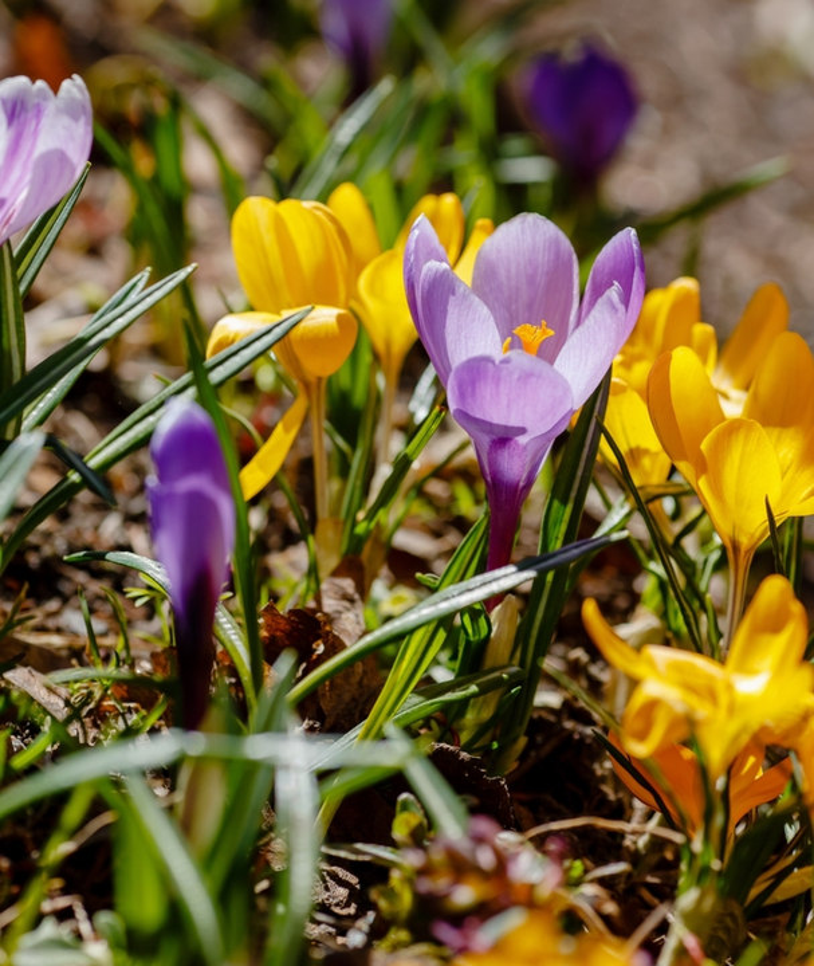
[INFO] the crocus stem at <319, 447> width across: 0.1 in.
[INFO] farther one between the small twig at <608, 827> and the crocus stem at <319, 447>: The crocus stem.
[INFO] the small twig at <608, 827> size along longest axis: 1.2 in.
